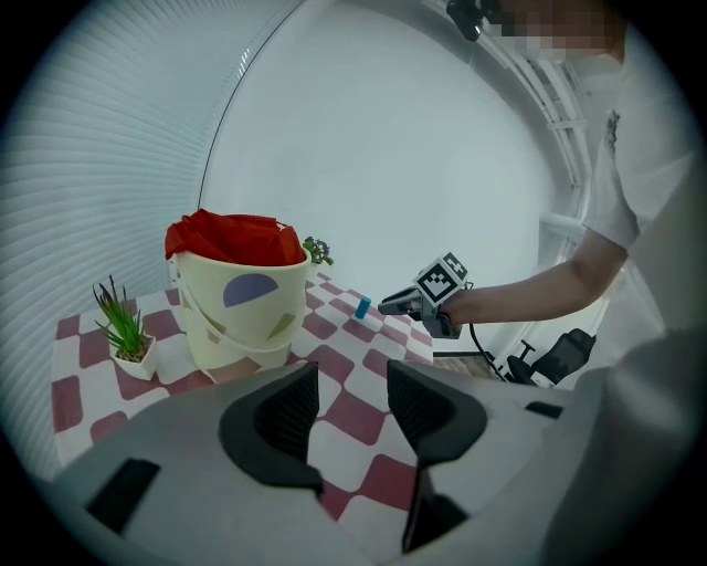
Input: Measure how much further back the spot at (399, 332) is relative to the spot at (304, 394). Give it in cm. Answer in JSON.
Output: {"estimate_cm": 41.4}
Input: Any idea how far the spot at (264, 201) is from the spot at (245, 350) (cm)? Answer in JSON.
Output: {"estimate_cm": 88.4}
Input: The spot at (403, 344): less than 70 centimeters from camera? Answer in JSON.
Output: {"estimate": true}
